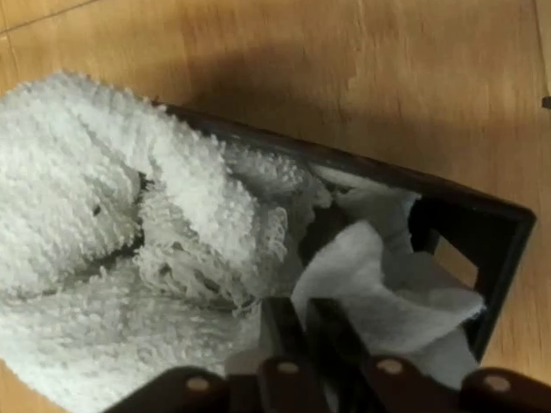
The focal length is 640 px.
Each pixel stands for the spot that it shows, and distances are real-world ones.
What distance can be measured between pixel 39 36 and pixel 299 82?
13.3 centimetres

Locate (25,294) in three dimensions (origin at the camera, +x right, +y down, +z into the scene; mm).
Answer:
(-72, 25, 176)

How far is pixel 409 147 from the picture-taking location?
309mm

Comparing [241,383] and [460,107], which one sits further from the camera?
[460,107]

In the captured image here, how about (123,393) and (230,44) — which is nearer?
(123,393)

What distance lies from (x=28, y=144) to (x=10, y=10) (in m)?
0.18

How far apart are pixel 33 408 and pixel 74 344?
206 millimetres

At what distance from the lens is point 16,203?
0.577 feet

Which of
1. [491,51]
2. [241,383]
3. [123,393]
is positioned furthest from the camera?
[491,51]

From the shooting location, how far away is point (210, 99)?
314mm

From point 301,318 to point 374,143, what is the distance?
15.8 cm

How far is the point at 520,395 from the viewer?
0.397 feet

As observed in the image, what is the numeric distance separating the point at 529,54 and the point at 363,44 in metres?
0.07

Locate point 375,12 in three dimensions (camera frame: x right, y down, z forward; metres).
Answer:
(0.044, -0.087, 0.304)

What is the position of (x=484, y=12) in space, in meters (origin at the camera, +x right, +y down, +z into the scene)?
(0.089, -0.083, 0.301)

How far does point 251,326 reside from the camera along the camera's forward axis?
174 millimetres

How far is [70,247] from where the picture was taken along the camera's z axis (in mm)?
178

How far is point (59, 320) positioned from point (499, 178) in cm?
21.4

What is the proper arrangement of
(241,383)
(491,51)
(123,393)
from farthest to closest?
(491,51) → (123,393) → (241,383)

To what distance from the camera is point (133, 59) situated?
0.32 meters

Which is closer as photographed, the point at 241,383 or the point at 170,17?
the point at 241,383

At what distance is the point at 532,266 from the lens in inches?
12.22

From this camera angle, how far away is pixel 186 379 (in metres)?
0.12
